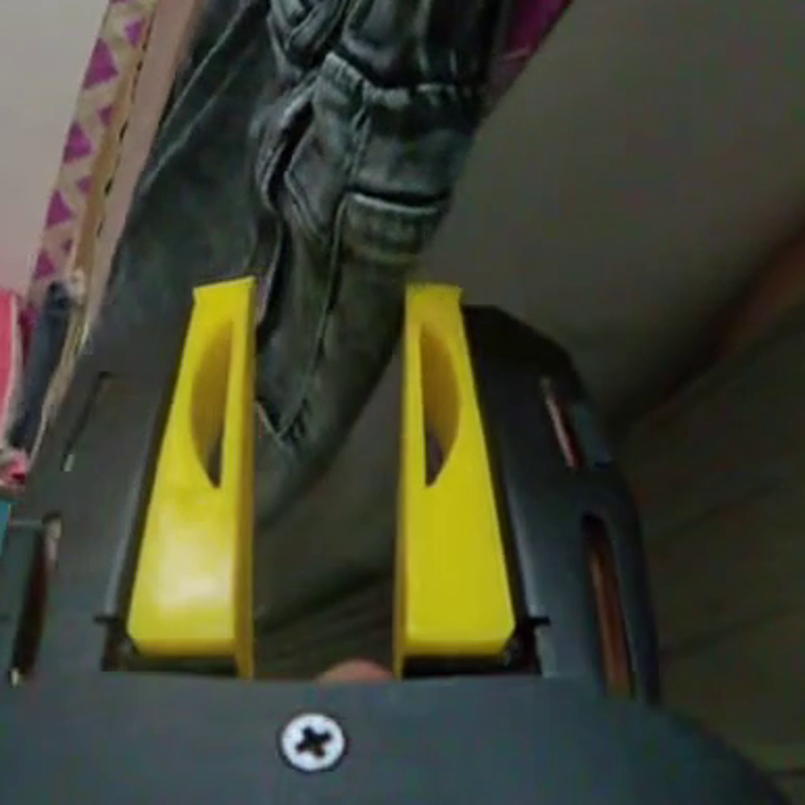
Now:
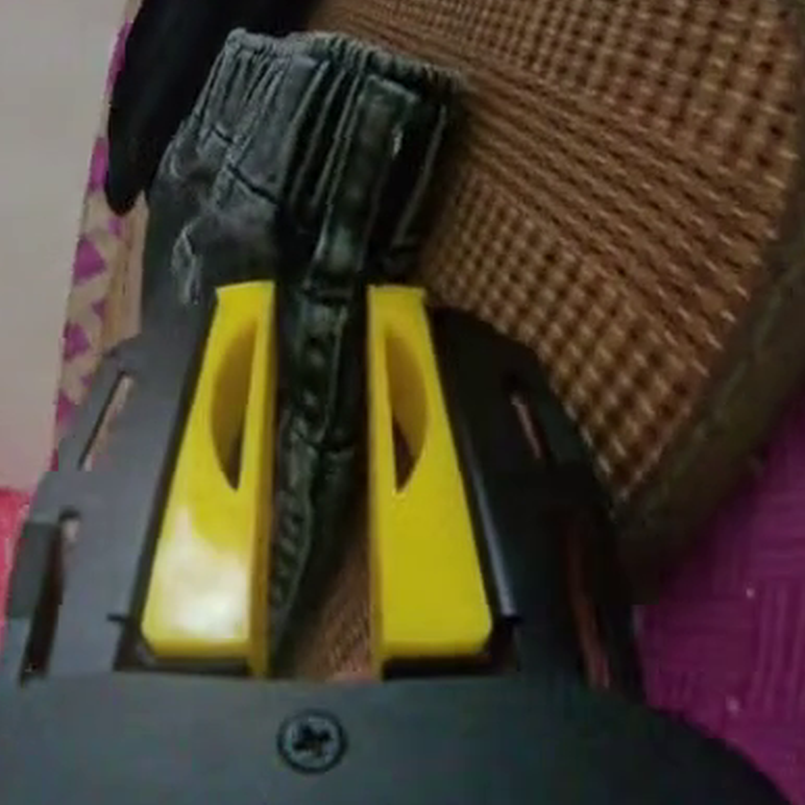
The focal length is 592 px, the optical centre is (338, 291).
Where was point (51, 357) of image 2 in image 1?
[51, 158]
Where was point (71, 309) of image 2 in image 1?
[79, 112]
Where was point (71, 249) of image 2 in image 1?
[87, 53]
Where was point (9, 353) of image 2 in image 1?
[12, 149]
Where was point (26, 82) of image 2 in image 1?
out of view
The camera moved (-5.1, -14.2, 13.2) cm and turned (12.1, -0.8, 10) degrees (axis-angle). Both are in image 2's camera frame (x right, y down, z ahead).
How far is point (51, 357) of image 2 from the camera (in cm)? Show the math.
Same point in image 1: (51, 158)
Lens distortion: too large to triangulate
Estimated depth ≈ 259.6 cm
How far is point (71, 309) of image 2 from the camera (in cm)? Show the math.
Same point in image 1: (79, 112)
Lens distortion: too large to triangulate
Estimated depth ≈ 246.0 cm
